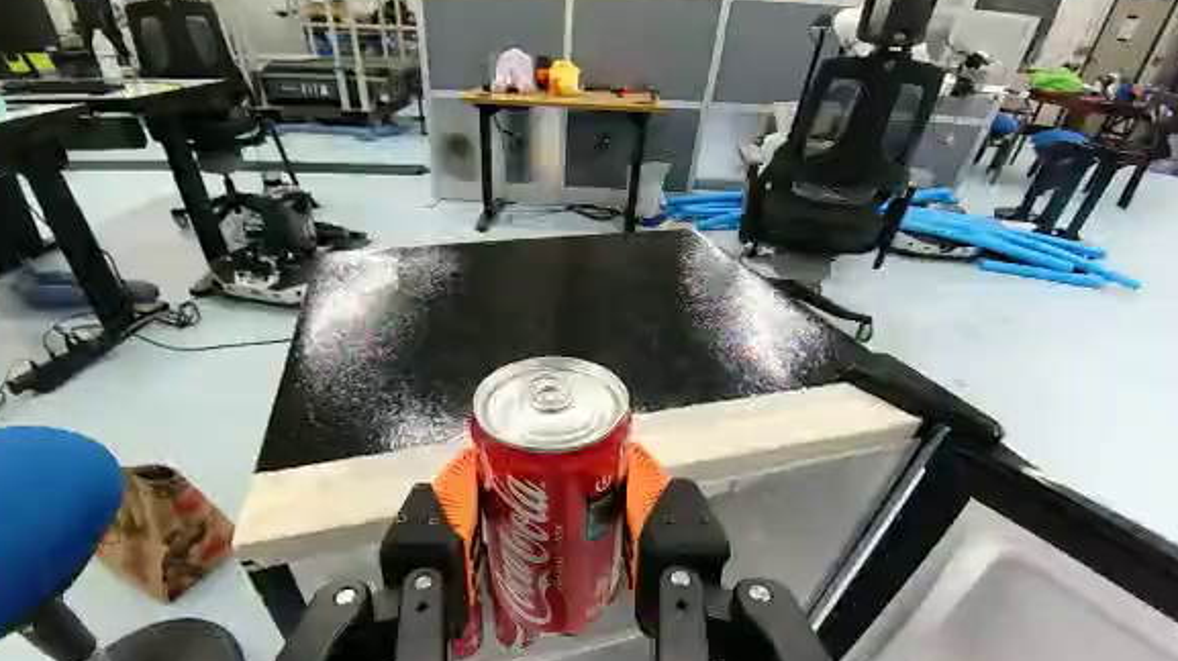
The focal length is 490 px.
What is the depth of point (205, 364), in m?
1.707
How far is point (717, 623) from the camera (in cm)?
11.9
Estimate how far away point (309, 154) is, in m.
4.196
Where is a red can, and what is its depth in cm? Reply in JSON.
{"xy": [552, 527], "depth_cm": 16.8}
